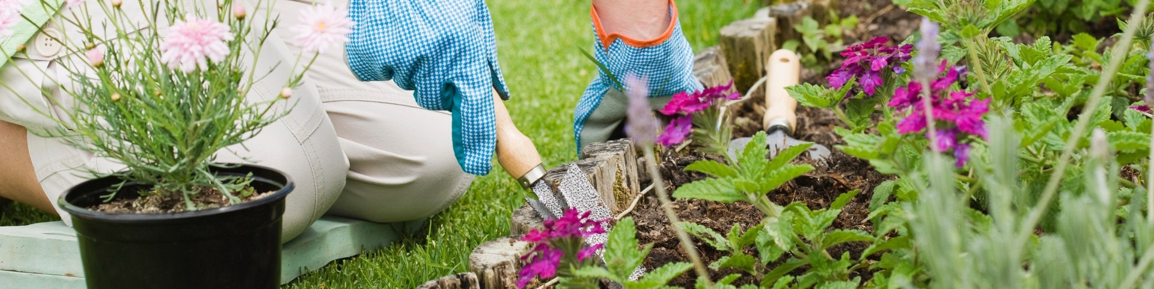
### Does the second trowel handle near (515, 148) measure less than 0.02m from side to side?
Nope

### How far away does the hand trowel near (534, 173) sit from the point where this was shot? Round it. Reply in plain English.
1.2m, roughly.

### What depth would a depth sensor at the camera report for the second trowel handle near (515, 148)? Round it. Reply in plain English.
Around 1.2m.

